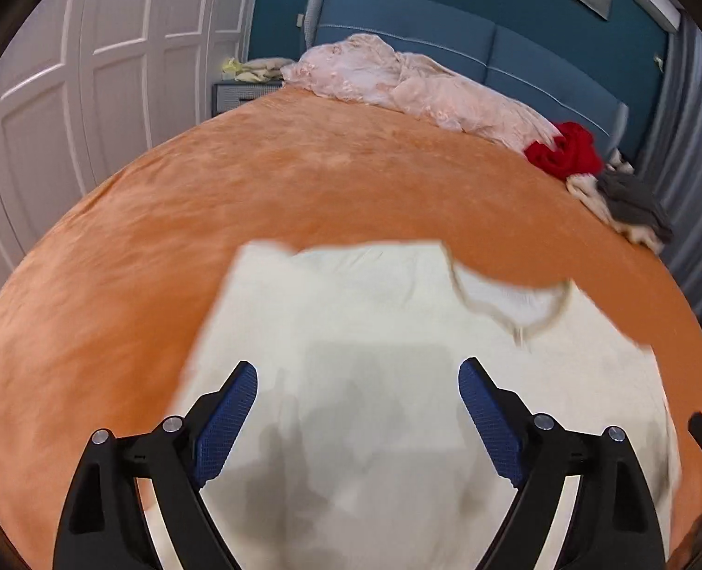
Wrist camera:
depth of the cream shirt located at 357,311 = 209mm
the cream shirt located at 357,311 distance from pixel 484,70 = 1550mm
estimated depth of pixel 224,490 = 120mm
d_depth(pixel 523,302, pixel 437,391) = 91mm
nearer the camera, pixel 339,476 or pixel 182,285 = Pixel 339,476
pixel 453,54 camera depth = 1011mm
